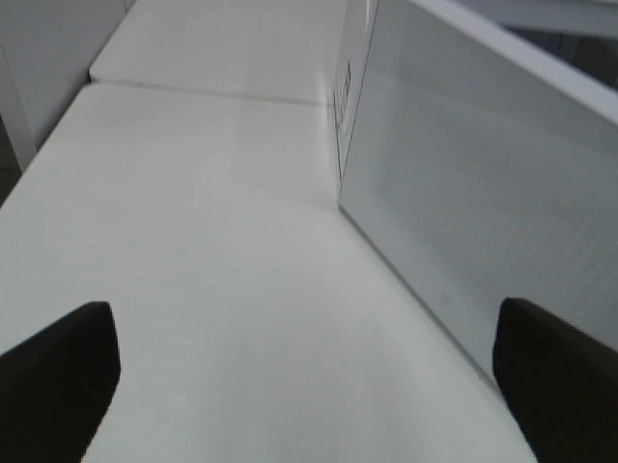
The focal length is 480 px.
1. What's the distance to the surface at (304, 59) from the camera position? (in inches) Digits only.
30.0
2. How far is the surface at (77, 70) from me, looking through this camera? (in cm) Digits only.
64.8
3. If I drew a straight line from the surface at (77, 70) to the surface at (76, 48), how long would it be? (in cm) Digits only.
2.9
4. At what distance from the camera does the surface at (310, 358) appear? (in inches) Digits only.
14.8
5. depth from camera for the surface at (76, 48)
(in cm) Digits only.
64.4
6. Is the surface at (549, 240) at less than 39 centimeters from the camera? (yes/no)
Yes
